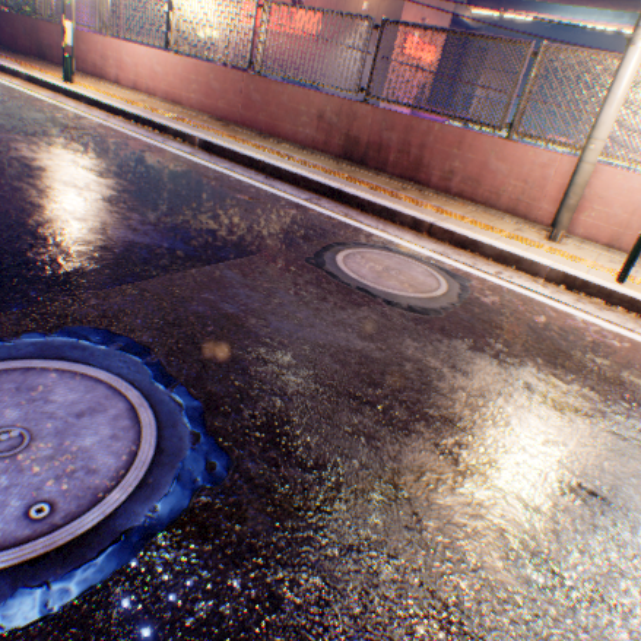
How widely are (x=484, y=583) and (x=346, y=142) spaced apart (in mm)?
7457

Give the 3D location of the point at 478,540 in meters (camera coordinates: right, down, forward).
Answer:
(0.60, 0.83, 1.83)

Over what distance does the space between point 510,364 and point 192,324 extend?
6.85 ft

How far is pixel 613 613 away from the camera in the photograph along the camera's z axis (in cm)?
168

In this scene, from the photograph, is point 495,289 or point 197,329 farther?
point 495,289

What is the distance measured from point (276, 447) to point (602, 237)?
597cm

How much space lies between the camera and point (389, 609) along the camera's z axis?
1527mm

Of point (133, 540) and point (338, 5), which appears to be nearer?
point (133, 540)

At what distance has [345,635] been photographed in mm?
1433

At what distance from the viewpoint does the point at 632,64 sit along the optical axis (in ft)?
16.1

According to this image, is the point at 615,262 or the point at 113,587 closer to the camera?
the point at 113,587

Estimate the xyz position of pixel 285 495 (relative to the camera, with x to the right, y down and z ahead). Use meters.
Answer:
(-0.13, 0.66, 1.82)

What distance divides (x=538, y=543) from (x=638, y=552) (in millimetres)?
454

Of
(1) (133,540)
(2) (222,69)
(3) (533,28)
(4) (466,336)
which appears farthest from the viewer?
(3) (533,28)

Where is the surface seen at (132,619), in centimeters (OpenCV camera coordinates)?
(-52, 82, 135)

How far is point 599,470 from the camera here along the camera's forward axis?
2357mm

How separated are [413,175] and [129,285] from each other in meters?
5.63

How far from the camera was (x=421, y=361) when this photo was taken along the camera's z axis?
116 inches

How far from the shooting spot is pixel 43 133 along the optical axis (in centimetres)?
612

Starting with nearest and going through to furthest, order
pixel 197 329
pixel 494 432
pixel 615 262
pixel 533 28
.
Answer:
pixel 494 432 < pixel 197 329 < pixel 615 262 < pixel 533 28

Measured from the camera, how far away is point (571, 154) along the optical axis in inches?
658

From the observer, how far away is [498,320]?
3.79m

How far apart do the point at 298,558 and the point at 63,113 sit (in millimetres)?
8588
